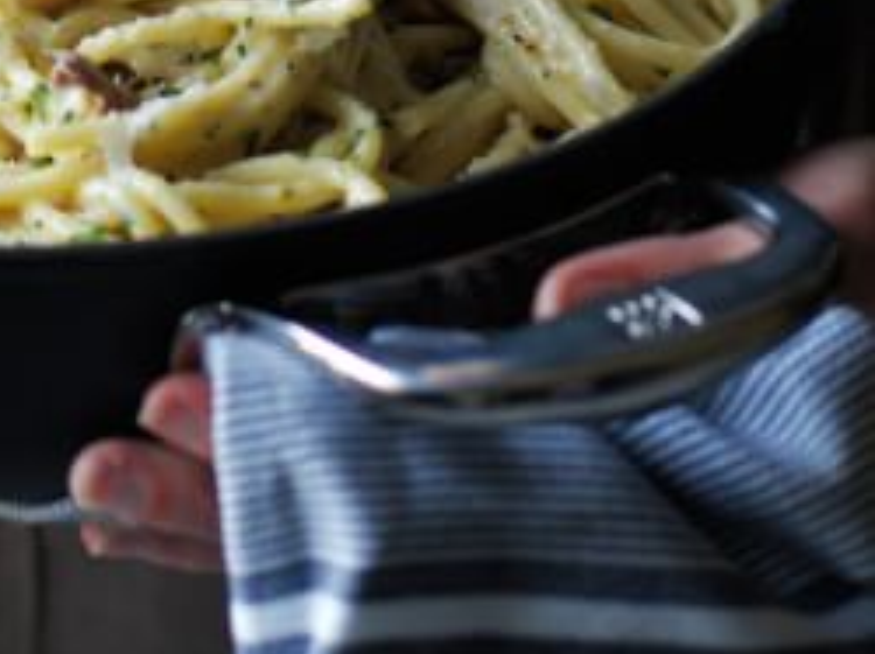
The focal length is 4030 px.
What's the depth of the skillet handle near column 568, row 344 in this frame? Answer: Maybe 62.1cm.
